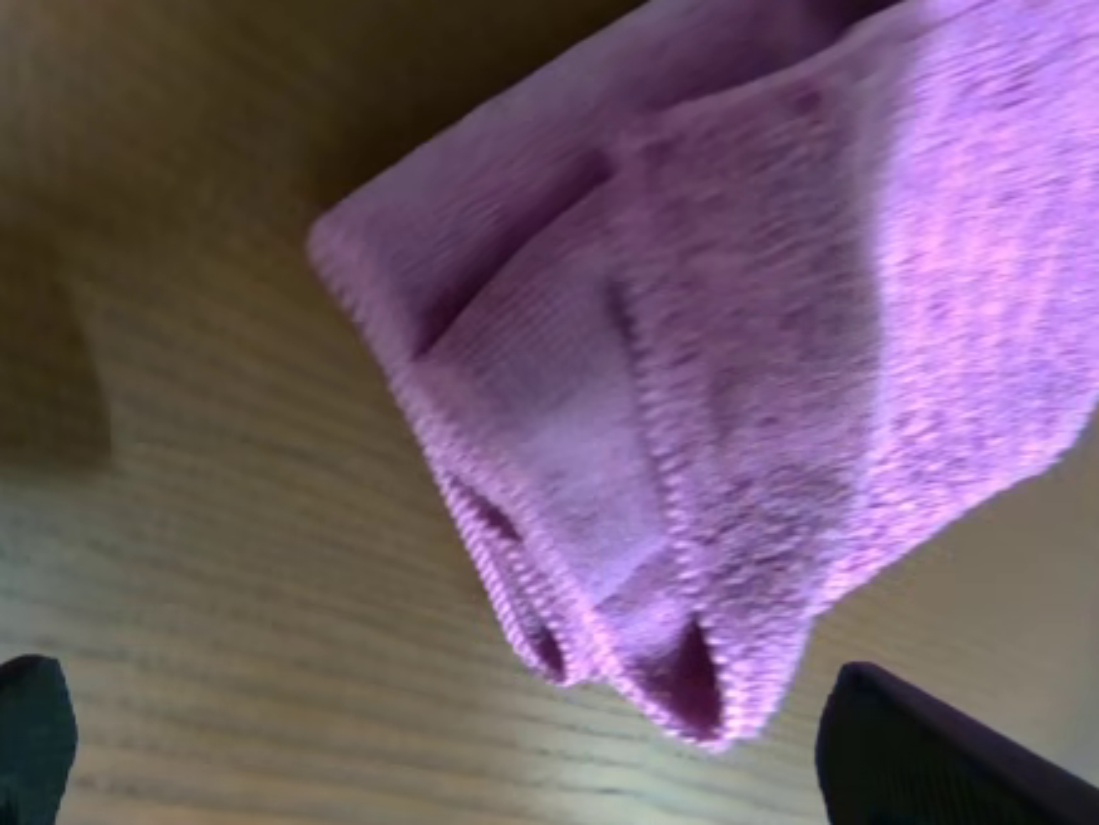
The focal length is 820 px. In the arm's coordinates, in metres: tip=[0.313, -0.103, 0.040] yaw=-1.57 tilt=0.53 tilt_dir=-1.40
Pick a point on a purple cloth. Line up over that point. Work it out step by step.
Purple cloth: pixel (743, 285)
Where the gripper would land: (278, 515)
Offset right in the image ≈ 0.057 m
Offset up in the image ≈ 0.041 m
Image right, in the arm's axes = (cos(yaw), sin(yaw)) = (cos(-1.57), sin(-1.57)) = (0.001, -1.000)
Image up, in the arm's axes = (-sin(yaw), cos(yaw)) = (1.000, 0.001)
Move = offset right * image right + offset up * image up = 0.057 * (0.001, -1.000) + 0.041 * (1.000, 0.001) = (0.041, -0.057) m
Goal = tip + move = (0.313, -0.103) + (0.041, -0.057) = (0.354, -0.160) m
Distance to move = sqrt(0.041^2 + (-0.057)^2) = 0.070 m
Lined up before moving (within 0.02 m)? 0.070 >= 0.02, so no
